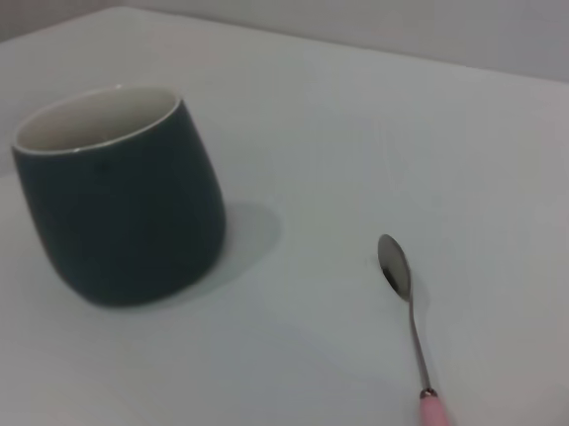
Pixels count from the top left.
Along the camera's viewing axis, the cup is 26.8 cm out.
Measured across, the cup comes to 9.0 cm.
